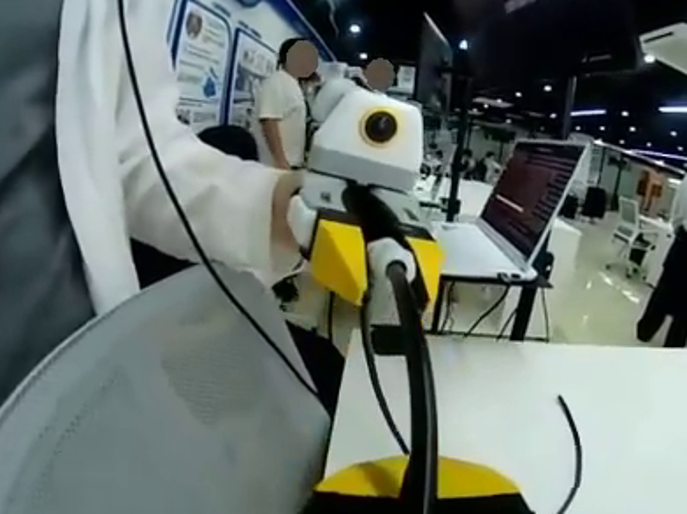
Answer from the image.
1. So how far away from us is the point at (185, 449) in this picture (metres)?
I'd estimate 0.239 m.
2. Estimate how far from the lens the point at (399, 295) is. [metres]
About 0.137 m.
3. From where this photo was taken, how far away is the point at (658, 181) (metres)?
That's 3.916 m.
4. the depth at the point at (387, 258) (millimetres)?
Approximately 159 mm.
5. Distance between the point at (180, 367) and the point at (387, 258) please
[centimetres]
That's roughly 20.6 cm.
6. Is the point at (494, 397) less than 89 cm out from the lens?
yes
